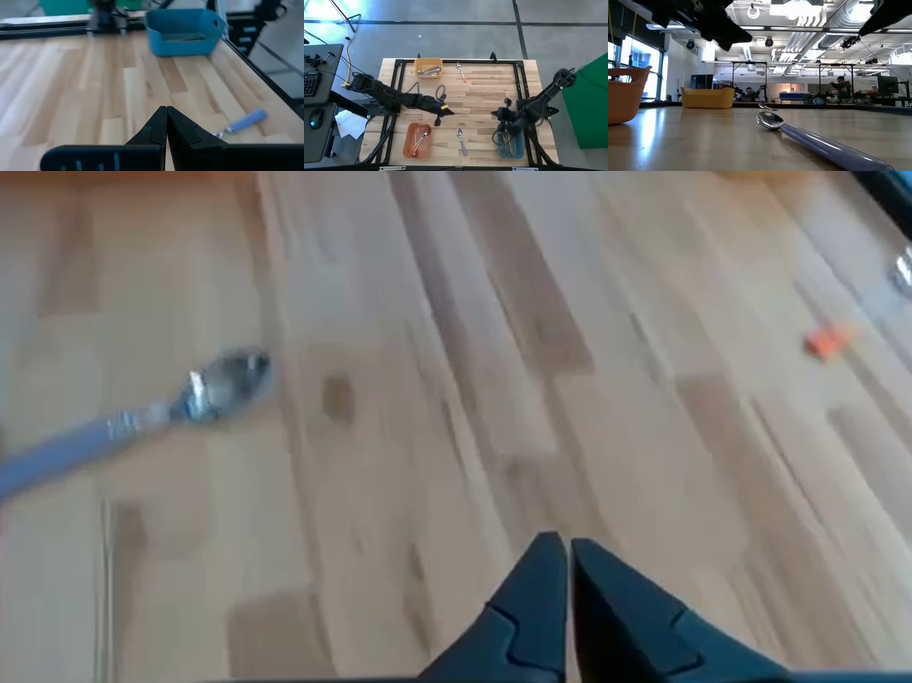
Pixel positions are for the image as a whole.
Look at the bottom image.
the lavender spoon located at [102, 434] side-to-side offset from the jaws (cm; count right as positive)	-22.2
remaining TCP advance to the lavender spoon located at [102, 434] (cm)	17.1
